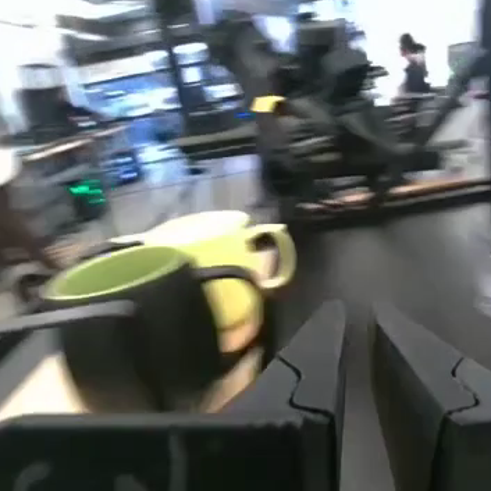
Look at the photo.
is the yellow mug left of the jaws yes
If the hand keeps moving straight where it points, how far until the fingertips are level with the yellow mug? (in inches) 10.7
